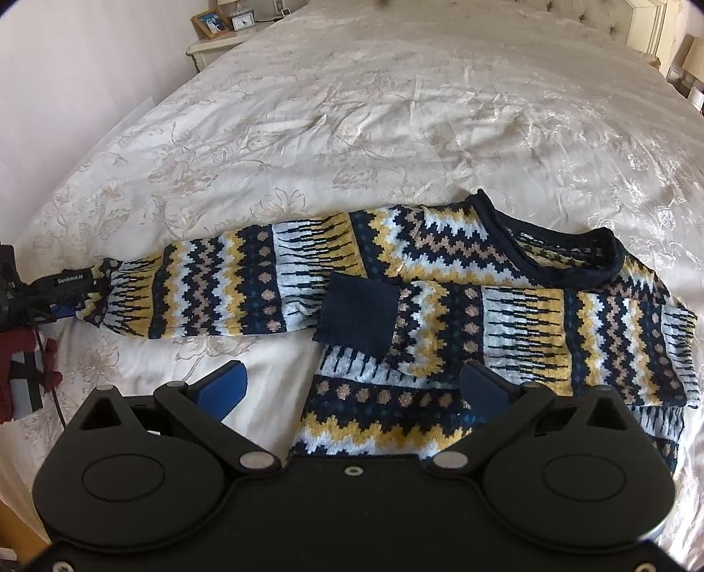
1. Taking 30 centimetres as the threshold, is the cream bedspread at pixel 396,110 beyond it from the camera? (yes/no)
Yes
2. Estimate the distance from the camera to the spot at pixel 73,311. Give it in cm.
31.0 centimetres
3. Determine whether the spot at pixel 99,363 is positioned at a distance of less than 10 centimetres from the camera. (yes/no)
No
4. camera to the spot at pixel 516,178 distance pls
Give it in cm.
38.0 centimetres
